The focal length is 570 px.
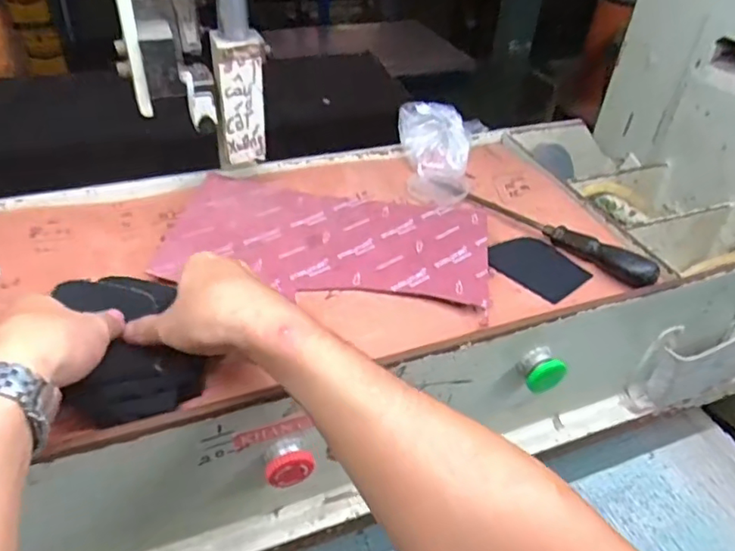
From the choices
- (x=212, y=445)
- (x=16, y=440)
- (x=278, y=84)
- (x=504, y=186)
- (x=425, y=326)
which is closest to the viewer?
(x=16, y=440)

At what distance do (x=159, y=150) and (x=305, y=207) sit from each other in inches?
35.70

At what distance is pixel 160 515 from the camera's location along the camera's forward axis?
49.9 centimetres

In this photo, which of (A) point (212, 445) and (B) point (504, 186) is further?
(B) point (504, 186)

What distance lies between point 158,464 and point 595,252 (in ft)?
1.490

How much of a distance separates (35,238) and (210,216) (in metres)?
0.172

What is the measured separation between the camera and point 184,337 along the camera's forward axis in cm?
37.6

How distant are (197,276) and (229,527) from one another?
25.7 cm

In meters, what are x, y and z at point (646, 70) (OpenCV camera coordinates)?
(0.390, -0.288, 0.796)

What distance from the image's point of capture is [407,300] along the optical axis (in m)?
0.522

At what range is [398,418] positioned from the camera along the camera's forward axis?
31.8 cm

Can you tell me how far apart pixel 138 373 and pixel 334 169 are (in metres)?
0.354

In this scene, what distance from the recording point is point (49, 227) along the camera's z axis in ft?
1.917

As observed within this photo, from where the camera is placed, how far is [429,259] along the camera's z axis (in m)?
0.560

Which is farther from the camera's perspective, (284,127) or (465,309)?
(284,127)

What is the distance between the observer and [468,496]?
0.293 metres

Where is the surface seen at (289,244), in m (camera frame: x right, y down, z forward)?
(-0.078, -0.031, 0.571)

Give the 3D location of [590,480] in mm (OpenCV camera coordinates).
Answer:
(273, 251, 698)

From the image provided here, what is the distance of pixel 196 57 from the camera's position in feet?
1.836

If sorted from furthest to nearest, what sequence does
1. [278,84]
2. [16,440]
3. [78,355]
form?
[278,84] > [78,355] > [16,440]

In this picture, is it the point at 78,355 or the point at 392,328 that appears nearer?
the point at 78,355

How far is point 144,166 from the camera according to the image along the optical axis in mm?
1371

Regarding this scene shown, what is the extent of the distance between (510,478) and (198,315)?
21.2 centimetres
